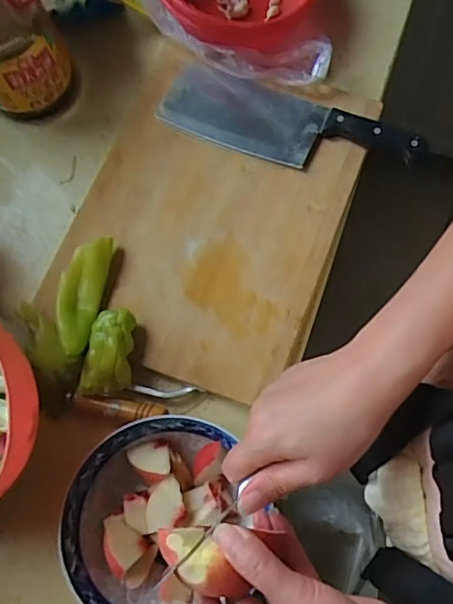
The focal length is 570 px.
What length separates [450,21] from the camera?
1271 mm

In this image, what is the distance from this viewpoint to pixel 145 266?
1.823ft

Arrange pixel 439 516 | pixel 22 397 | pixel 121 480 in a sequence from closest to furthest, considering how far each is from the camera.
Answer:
pixel 439 516 → pixel 22 397 → pixel 121 480

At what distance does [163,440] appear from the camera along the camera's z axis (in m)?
0.500

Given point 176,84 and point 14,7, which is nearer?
point 14,7

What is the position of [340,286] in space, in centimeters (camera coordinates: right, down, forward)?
(22.5, -2.9, 109.5)

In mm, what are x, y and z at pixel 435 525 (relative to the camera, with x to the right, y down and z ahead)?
(126, 136, 327)

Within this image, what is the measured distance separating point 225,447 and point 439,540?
205 millimetres

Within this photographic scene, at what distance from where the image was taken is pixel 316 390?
34.1cm

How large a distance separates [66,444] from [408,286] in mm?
346

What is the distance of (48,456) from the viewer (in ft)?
1.739

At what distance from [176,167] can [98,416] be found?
0.839 ft

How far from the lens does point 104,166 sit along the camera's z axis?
591 mm

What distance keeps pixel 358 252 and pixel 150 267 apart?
625mm

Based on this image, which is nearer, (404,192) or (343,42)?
(343,42)

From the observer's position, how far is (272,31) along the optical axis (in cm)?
57.0

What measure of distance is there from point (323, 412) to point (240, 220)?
11.08 inches

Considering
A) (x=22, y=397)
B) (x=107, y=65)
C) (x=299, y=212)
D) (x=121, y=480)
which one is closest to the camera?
(x=22, y=397)

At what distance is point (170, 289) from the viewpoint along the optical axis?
547 mm

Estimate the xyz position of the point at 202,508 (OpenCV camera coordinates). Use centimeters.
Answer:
(-1.9, 17.4, 47.3)

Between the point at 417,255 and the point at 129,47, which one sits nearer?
the point at 129,47

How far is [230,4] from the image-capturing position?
24.01 inches

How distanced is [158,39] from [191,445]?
16.83 inches
